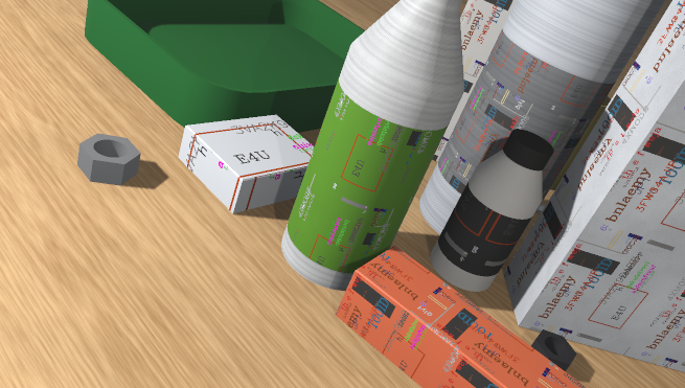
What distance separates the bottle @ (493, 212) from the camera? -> roughly 40.0cm
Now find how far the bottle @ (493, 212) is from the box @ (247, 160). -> roughly 16.9cm
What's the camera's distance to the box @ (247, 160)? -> roughly 42.5cm
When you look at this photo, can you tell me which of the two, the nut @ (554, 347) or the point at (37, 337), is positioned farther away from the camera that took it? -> the nut @ (554, 347)
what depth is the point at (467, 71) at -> roughly 54.2cm
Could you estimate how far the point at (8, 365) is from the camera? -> roughly 27.7cm
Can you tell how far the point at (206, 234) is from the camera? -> roughly 39.3cm
